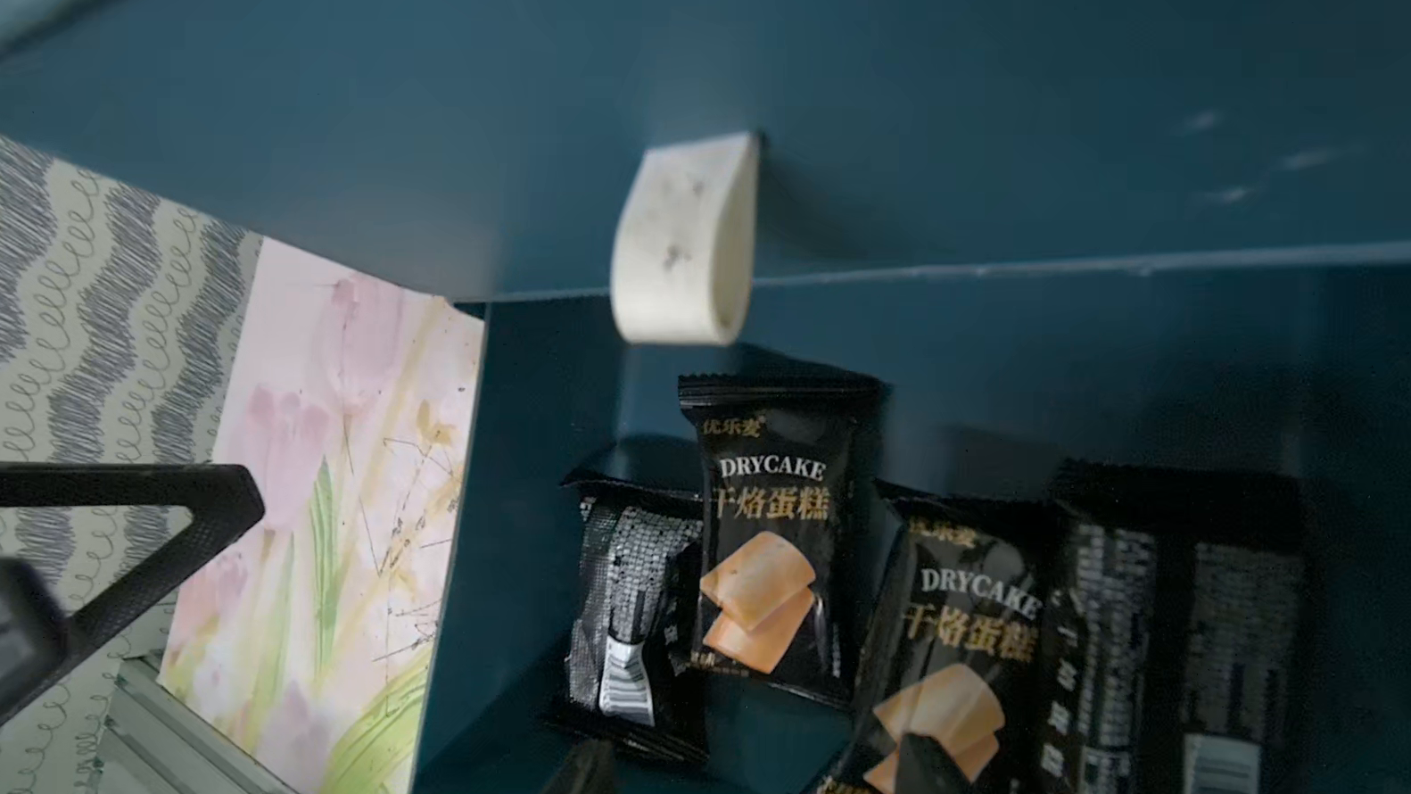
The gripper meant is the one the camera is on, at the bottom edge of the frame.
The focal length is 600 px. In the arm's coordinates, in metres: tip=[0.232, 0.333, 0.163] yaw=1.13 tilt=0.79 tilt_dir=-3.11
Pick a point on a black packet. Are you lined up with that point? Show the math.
Black packet: pixel (777, 425)
Spot straight below the gripper: (849, 708)
Error right in the image: about -0.015 m
Error up in the image: about 0.065 m
Image right, in the arm's axes = (cos(yaw), sin(yaw)) = (cos(1.13), sin(1.13)) = (0.427, 0.904)
Image up, in the arm's axes = (-sin(yaw), cos(yaw)) = (-0.904, 0.427)
Move = error right * image right + error up * image up = -0.015 * (0.427, 0.904) + 0.065 * (-0.904, 0.427) = (-0.065, 0.014) m
Target = tip + move = (0.232, 0.333) + (-0.065, 0.014) = (0.167, 0.347) m
Distance to move = sqrt((-0.065)^2 + 0.014^2) = 0.066 m
Lined up (within 0.02 m)? 0.066 >= 0.02, so no
